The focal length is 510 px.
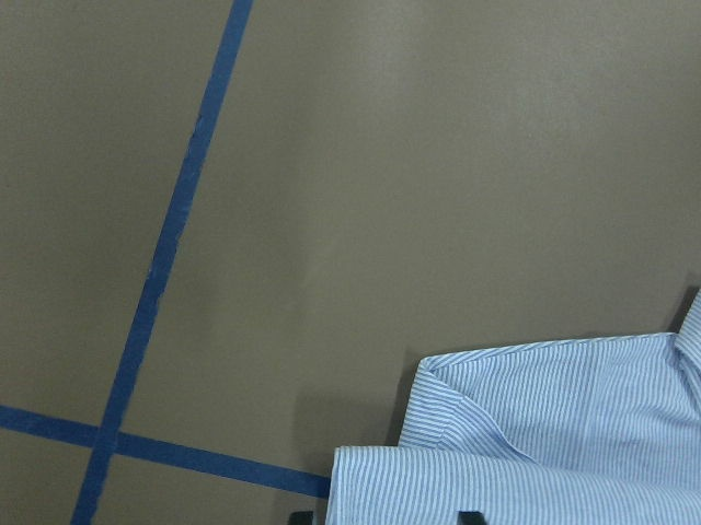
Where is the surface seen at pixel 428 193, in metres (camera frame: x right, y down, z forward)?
(0.041, -0.038, 0.270)

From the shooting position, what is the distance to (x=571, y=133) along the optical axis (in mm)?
286

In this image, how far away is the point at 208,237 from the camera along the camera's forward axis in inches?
9.89

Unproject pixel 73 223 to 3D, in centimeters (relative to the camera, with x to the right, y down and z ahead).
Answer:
(-13.2, -2.0, 24.3)

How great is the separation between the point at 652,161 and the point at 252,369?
0.250 meters

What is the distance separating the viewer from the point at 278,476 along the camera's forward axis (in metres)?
0.243

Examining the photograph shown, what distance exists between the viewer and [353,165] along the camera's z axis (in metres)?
0.266

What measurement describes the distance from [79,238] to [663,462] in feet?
1.034

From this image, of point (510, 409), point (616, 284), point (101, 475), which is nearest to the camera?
point (101, 475)

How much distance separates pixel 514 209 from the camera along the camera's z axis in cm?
27.6

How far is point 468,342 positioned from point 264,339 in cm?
10.4

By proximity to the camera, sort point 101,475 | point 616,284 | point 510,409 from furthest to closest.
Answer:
1. point 616,284
2. point 510,409
3. point 101,475

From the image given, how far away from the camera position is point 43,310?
236 mm

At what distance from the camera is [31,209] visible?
0.240m

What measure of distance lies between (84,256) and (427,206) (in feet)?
0.562

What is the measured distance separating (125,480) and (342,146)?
192 millimetres

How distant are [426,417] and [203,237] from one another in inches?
5.47

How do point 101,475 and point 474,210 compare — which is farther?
point 474,210

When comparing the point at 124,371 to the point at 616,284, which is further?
the point at 616,284

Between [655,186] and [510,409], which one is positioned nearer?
[510,409]

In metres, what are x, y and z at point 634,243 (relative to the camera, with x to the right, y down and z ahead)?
(0.158, -0.012, 0.283)

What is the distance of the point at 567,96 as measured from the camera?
28.9cm

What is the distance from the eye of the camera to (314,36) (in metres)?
0.271
